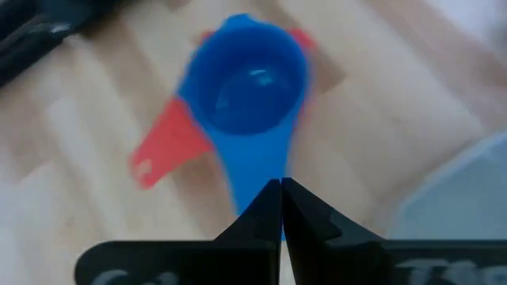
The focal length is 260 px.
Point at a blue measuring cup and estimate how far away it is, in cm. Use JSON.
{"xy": [243, 87], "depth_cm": 20.8}
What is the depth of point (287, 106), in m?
0.197
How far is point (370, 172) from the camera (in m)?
0.188
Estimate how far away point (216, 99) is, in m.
0.197
